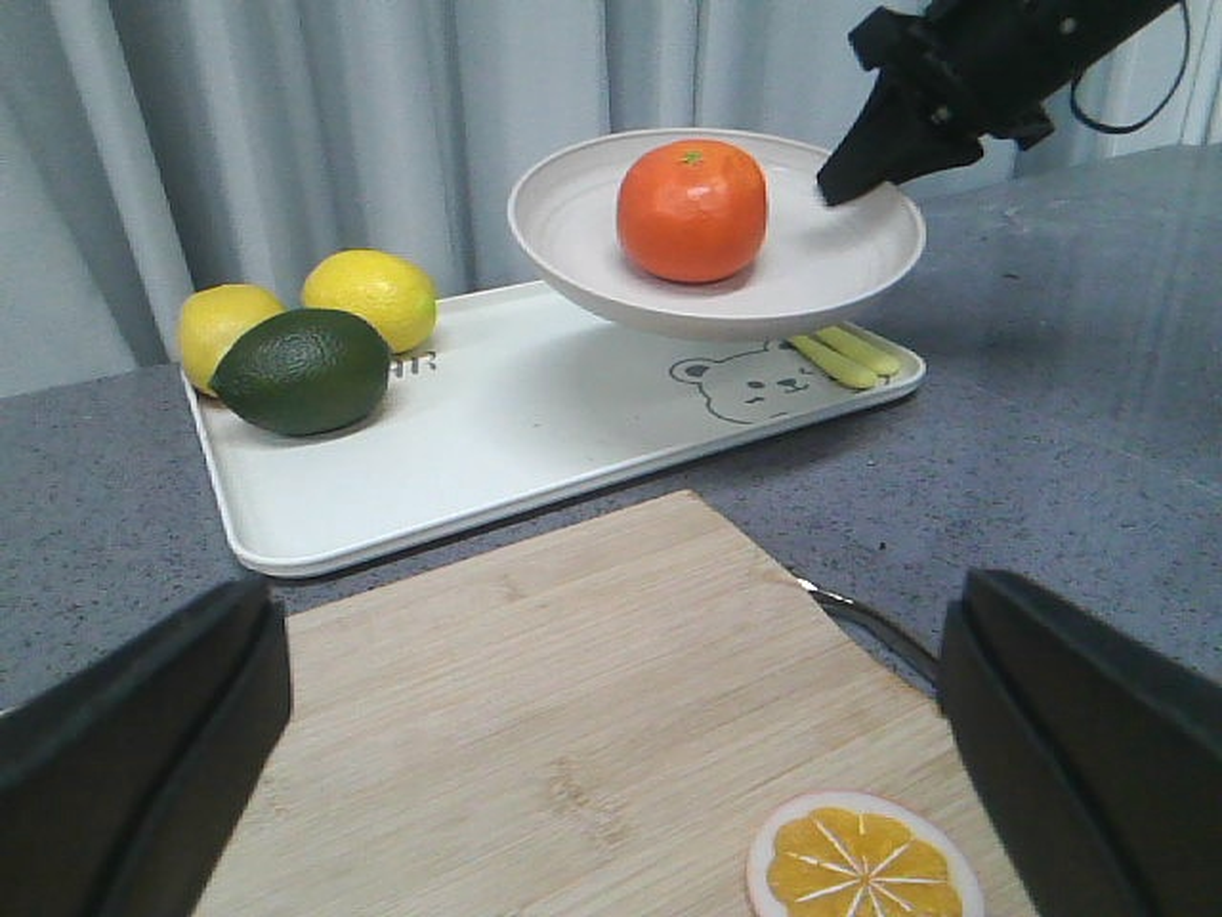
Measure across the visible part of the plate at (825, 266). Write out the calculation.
Physical size ≈ 19.0 cm
Opposite edges: (514, 234), (925, 234)
Size in the image = 925 - 514 = 411 px
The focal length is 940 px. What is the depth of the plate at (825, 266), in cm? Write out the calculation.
Distance from the camera = focal length × physical size / size in the image = 940 × 19.0 / 411 = 43.5 cm
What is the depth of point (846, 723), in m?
0.293
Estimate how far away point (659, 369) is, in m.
0.546
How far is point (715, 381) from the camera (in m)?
0.530
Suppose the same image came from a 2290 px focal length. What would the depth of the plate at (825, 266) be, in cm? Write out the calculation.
Distance from the camera = focal length × physical size / size in the image = 2290 × 19.0 / 411 = 105.9 cm
